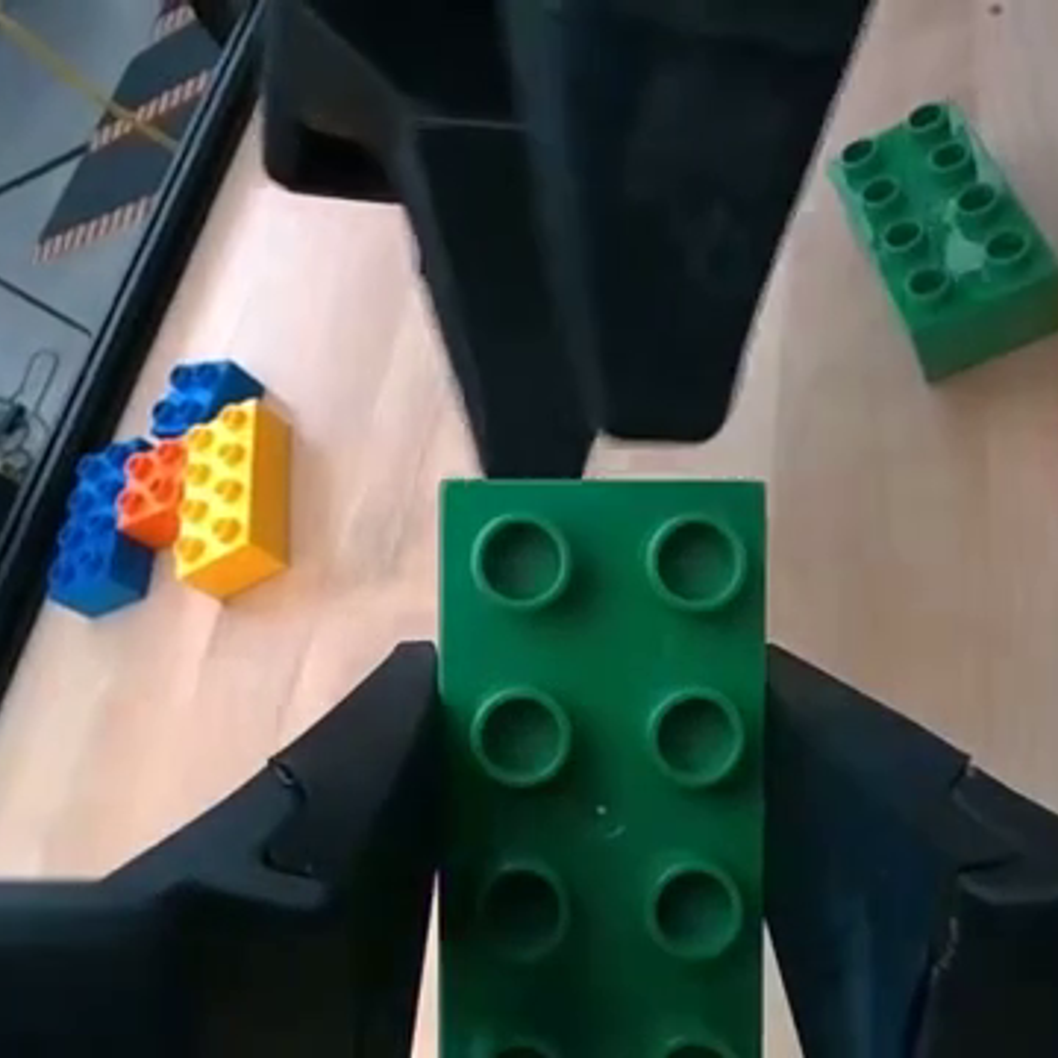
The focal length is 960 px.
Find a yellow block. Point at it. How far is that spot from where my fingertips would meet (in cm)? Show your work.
Where the fingertips would meet: at (583, 705), depth ≈ 11.0 cm
Yellow block: at (230, 548), depth ≈ 30.2 cm
Ahead = object depth - fingertip depth = 30.2 - 11.0 = 19.2 cm
Right of the fingertips ≈ -9.4 cm
Down from the fingertips ≈ -1.6 cm
Total distance = √(ahead² + right² + down²) = √(19.2² + (-9.4)² + (-1.6)²) = 21.4 cm
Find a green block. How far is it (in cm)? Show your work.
Location: (601, 571)
Edges: (448, 769), (762, 769)
Size in the image = 762 - 448 = 314 px
Real size ≈ 2.9 cm
Distance from the camera = focal length · real size / size in the image = 960 · 2.9 / 314 = 8.9 cm
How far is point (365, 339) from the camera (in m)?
0.347
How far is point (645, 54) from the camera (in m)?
0.080
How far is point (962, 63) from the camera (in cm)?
25.4
